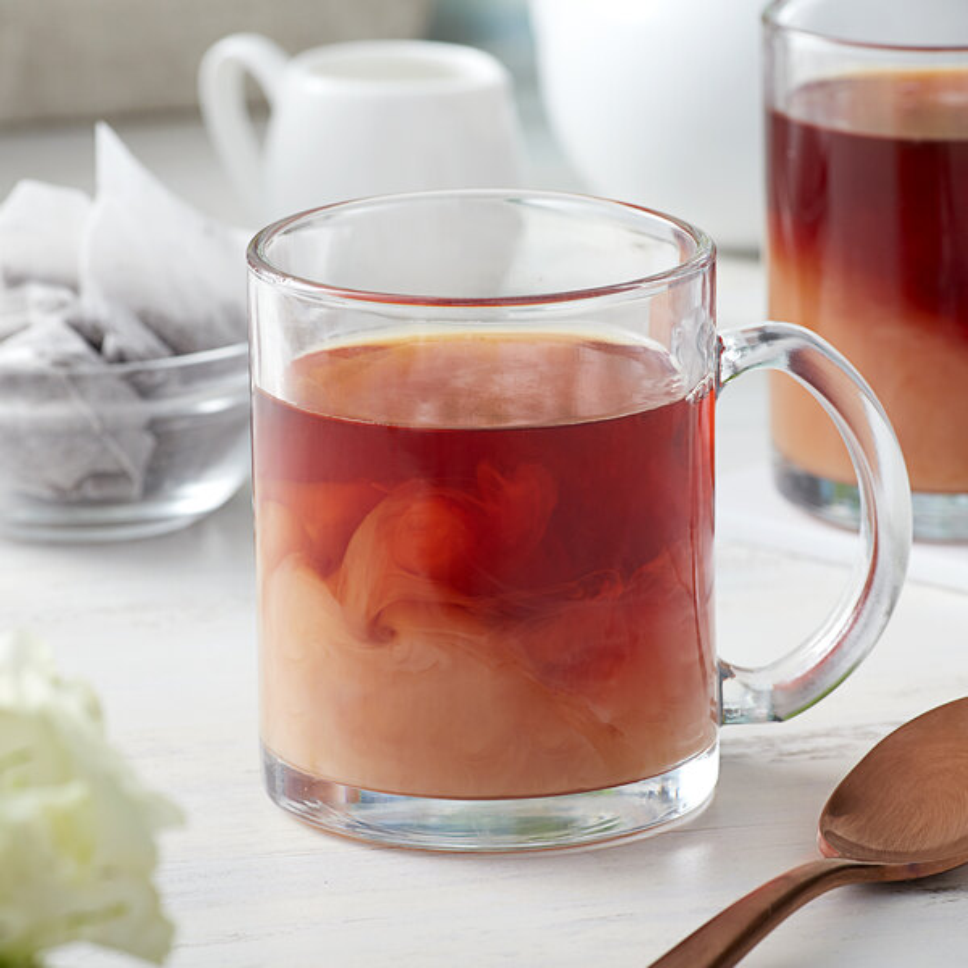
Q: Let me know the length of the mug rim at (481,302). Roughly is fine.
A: Maybe 81 millimetres.
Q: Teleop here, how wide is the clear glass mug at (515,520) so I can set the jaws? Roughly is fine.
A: I'd say 112 millimetres.
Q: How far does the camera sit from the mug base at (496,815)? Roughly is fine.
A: It's roughly 500 millimetres from the lens.
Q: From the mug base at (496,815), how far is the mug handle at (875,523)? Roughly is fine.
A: They're about 87 millimetres apart.
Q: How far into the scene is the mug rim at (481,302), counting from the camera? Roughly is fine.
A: The camera is 475 millimetres from the mug rim at (481,302).
